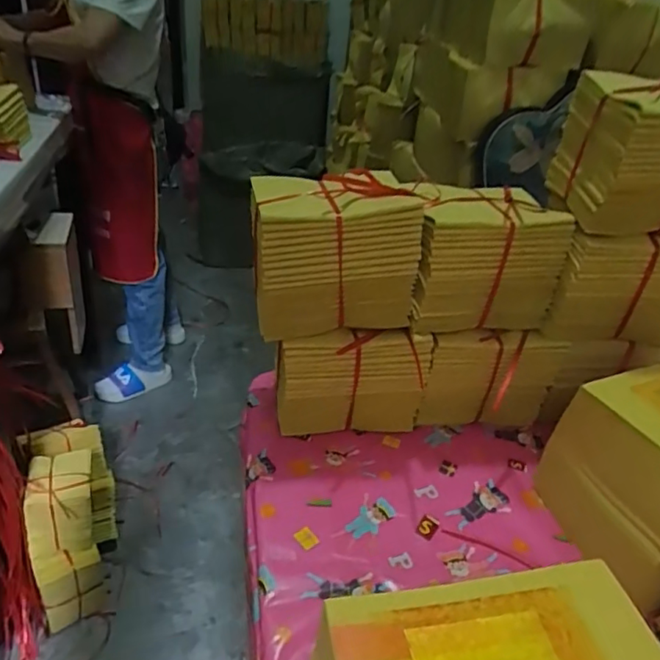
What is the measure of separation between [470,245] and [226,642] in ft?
3.399

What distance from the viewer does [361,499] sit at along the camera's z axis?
1.954ft

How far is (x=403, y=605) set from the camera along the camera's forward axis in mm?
413

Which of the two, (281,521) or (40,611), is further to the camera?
(40,611)

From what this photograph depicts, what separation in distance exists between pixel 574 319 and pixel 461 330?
5.11 inches

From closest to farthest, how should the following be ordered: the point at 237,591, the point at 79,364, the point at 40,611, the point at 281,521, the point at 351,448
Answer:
the point at 281,521 < the point at 351,448 < the point at 40,611 < the point at 237,591 < the point at 79,364

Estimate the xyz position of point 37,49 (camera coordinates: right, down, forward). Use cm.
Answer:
(-80.0, -76.6, 154.4)

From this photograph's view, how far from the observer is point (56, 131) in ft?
4.803

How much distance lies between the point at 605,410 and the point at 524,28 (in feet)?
2.989

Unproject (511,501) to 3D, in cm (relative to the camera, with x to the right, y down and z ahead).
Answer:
(19.7, 18.7, 61.5)

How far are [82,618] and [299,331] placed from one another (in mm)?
980

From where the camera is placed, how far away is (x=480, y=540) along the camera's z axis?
57.0 cm

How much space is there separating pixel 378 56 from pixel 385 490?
5.008 ft

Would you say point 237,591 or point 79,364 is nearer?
point 237,591

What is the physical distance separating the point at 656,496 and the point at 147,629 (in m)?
1.102

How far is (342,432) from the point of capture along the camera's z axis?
2.171ft

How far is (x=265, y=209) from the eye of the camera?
1.761ft

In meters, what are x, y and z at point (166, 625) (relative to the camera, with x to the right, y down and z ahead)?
(-0.352, 0.637, 1.217)

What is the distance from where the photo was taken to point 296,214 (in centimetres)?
52.7

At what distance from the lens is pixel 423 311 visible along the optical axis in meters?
0.605

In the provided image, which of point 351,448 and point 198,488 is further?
point 198,488

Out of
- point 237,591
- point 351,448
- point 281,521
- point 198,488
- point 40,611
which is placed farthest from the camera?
point 198,488

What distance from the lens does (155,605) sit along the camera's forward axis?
1.253 m
